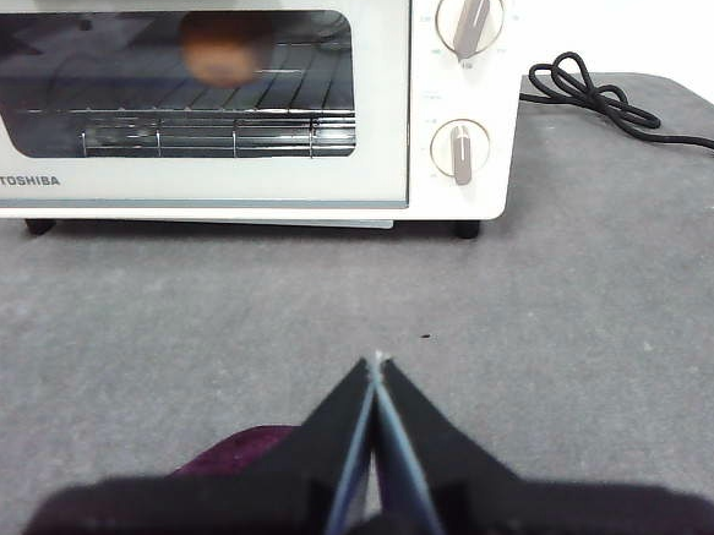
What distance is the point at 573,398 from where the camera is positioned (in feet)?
0.895

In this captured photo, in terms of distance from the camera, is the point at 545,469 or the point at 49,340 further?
the point at 49,340

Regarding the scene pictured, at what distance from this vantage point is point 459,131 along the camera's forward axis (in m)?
0.332

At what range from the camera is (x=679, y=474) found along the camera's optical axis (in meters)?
0.236

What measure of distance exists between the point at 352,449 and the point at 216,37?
288 millimetres

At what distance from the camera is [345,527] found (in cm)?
9.0

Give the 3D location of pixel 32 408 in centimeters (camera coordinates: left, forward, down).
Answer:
(15.9, 28.0, 6.9)

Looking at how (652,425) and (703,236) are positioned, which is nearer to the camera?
(652,425)

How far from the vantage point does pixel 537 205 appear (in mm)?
442

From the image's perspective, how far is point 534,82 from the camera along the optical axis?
60.8 cm

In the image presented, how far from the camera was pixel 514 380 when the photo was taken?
0.933ft

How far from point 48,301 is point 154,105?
0.451 feet

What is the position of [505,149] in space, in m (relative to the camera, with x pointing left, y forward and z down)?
(-0.092, 0.340, -0.073)

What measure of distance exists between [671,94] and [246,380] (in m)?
0.639

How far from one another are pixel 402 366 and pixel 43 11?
27.7 centimetres

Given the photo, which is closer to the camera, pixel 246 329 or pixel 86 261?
pixel 246 329

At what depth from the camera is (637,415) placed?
0.864 feet

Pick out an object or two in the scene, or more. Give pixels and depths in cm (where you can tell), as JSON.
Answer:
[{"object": "black power cord", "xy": [615, 107]}, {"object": "oven", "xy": [383, 107], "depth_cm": 33.1}, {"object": "potato", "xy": [224, 49], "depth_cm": 32.1}]
